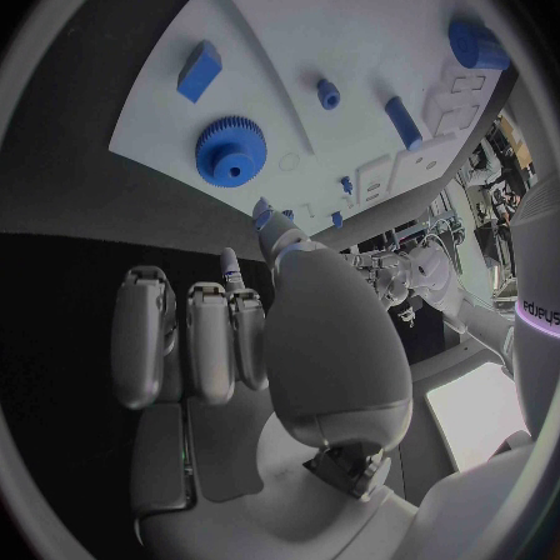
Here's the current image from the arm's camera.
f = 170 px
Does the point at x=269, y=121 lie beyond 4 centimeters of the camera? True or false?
True
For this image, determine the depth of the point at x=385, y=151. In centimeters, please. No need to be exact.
Roughly 17 centimeters.
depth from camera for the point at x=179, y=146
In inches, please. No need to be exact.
4 inches.
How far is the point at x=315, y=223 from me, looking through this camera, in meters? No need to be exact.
Roughly 0.34 meters from the viewpoint.
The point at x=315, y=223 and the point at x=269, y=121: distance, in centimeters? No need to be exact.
roughly 24 centimeters
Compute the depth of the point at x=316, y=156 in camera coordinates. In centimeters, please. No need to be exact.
I'd estimate 15 centimeters.
